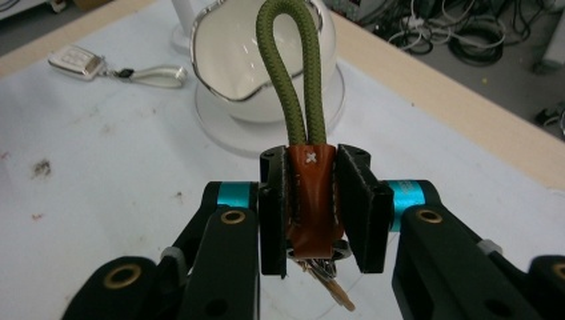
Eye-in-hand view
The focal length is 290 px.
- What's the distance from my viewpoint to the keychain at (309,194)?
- About 9.2 cm.
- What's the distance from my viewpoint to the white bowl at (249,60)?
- About 31.9 cm.
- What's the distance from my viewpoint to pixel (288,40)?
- About 28.9 cm.
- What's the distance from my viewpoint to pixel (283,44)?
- About 29.3 cm.
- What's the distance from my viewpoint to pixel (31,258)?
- About 25.6 cm.
